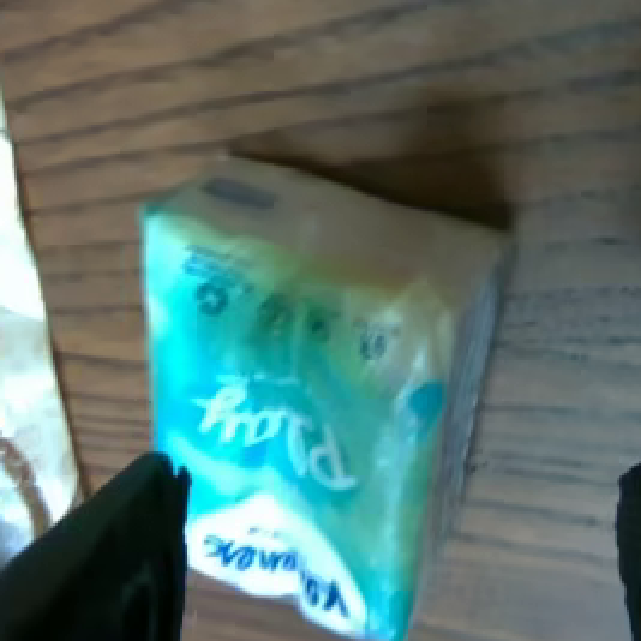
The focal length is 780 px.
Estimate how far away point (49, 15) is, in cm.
13.5
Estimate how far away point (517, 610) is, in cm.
15.5
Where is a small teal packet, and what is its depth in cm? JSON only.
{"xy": [318, 286], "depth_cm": 9.9}
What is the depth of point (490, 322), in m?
0.128
